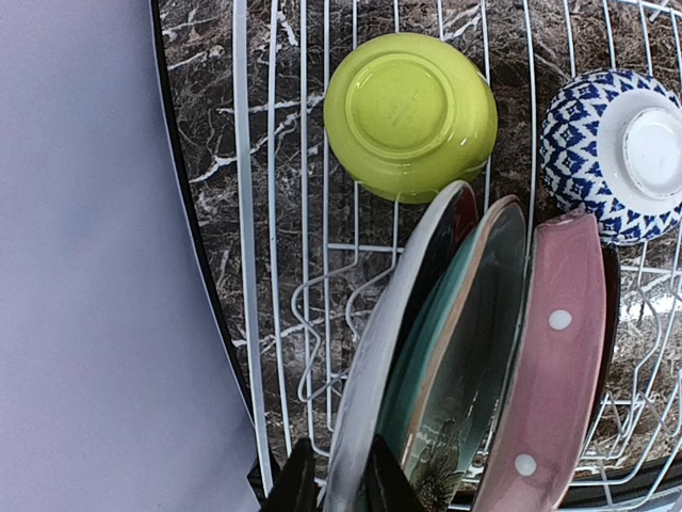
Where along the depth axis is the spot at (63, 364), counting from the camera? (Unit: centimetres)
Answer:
~22.4 centimetres.
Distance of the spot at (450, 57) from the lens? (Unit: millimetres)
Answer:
~170 millimetres.
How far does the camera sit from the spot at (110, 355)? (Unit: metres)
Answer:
~0.269 metres.
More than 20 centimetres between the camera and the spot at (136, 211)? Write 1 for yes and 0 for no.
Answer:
1
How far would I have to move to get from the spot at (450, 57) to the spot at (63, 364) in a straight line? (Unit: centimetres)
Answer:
~33.8 centimetres.
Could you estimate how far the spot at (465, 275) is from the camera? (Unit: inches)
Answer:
~4.1 inches.
